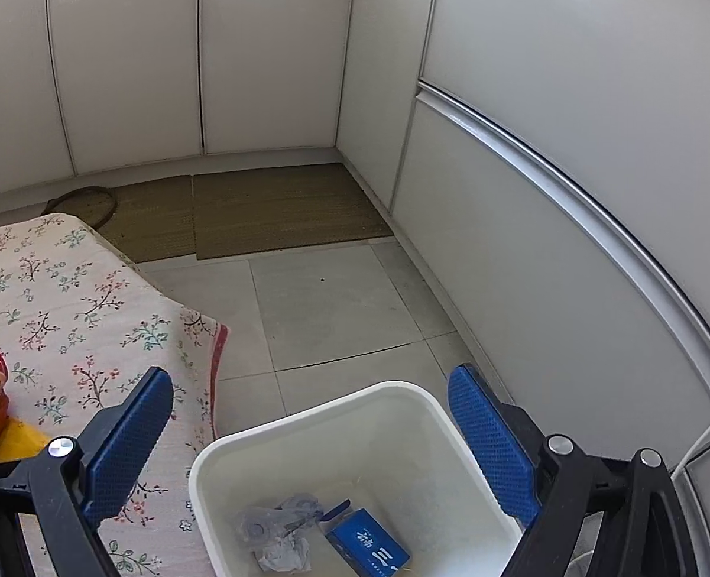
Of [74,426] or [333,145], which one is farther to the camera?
[333,145]

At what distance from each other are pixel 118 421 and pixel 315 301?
0.659 meters

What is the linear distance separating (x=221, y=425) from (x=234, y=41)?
0.871 meters

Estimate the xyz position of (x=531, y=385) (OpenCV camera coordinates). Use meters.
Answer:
(0.265, 0.144, 0.484)

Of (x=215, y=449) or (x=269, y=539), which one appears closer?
(x=215, y=449)

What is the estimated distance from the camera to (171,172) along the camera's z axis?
942mm

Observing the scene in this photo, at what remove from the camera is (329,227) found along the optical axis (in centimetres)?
90.4

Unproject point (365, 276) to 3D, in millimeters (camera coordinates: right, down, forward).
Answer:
(22, -25, 801)

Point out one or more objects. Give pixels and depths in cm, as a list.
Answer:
- tiled floor [336,307]: 72.6 cm
- white bin [413,408]: 32.4 cm
- blue box [369,547]: 38.4 cm

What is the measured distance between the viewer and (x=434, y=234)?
676mm

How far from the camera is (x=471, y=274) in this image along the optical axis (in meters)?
0.593

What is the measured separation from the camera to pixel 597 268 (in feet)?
1.169

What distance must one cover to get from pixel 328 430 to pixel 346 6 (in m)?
0.976

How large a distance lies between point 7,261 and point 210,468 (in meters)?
0.399

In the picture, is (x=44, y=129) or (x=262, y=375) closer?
(x=262, y=375)

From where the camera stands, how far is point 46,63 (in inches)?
20.81

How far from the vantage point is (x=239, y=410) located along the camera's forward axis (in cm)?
54.0

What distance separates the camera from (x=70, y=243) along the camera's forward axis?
1.222ft
